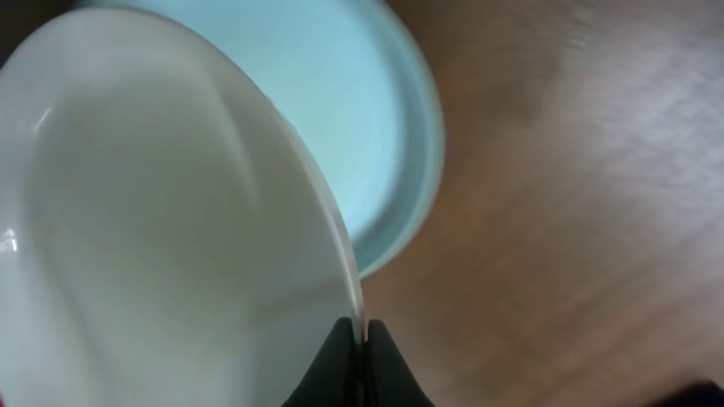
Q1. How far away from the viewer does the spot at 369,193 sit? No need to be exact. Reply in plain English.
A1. Estimated at 216 millimeters.

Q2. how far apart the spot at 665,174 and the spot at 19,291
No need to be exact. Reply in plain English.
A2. It comes to 317 millimeters.

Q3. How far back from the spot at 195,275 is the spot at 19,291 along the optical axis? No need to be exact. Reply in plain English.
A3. It's 29 millimeters deeper.

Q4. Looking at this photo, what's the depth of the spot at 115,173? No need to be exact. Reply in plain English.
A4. Looks like 123 millimeters.

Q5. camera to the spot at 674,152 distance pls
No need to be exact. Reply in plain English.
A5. About 193 millimeters from the camera.

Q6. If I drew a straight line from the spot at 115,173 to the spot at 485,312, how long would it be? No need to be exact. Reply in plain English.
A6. My estimate is 228 millimeters.

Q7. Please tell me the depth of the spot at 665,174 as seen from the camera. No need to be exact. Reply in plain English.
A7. I'd say 198 millimeters.

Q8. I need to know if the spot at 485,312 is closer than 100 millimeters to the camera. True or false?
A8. False

